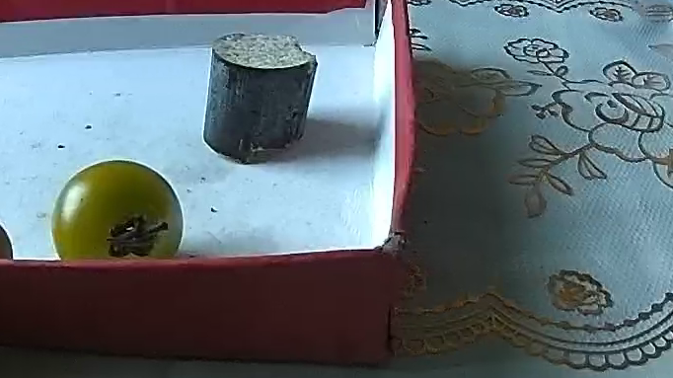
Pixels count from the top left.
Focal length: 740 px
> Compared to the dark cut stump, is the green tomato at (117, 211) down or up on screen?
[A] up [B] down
B
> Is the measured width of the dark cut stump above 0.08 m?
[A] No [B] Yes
A
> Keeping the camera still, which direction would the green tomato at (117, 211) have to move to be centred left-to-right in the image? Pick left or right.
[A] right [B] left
A
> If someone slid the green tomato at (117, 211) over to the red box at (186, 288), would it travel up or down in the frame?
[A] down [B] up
A
